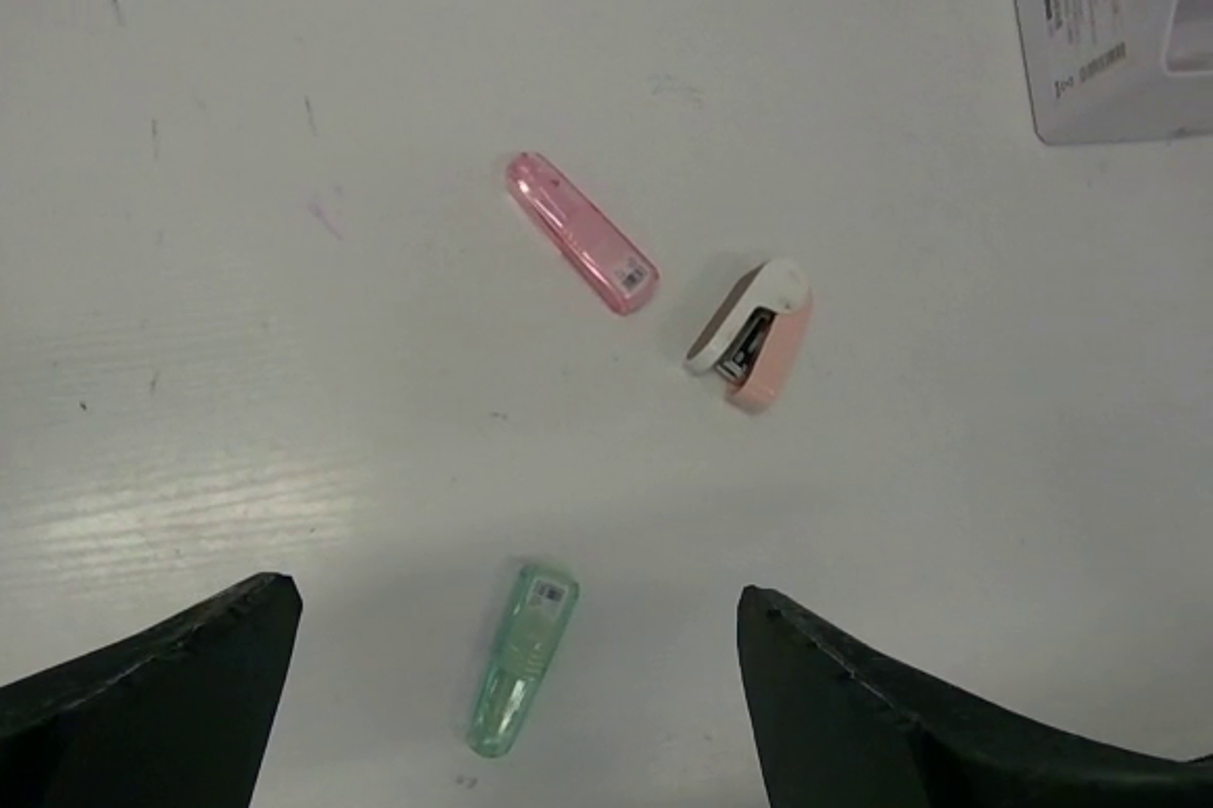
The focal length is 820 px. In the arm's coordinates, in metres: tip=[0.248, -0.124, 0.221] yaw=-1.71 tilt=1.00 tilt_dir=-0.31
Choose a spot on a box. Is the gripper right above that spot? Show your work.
Box: pixel (1118, 67)
Spot straight below the gripper: (409, 590)
Gap right in the picture ≈ 0.323 m
Gap up in the picture ≈ 0.252 m
Picture right, in the arm's axes = (cos(yaw), sin(yaw)) = (cos(-1.71), sin(-1.71)) = (-0.139, -0.990)
Picture up, in the arm's axes = (-sin(yaw), cos(yaw)) = (0.990, -0.139)
Move = gap right × picture right + gap up × picture up = 0.323 × (-0.139, -0.990) + 0.252 × (0.990, -0.139) = (0.205, -0.355) m
Target = tip + move = (0.248, -0.124) + (0.205, -0.355) = (0.453, -0.479) m
Distance to move = √(0.205² + (-0.355)²) = 0.410 m
Lined up (within 0.02 m)? 0.410 ≥ 0.02, so no
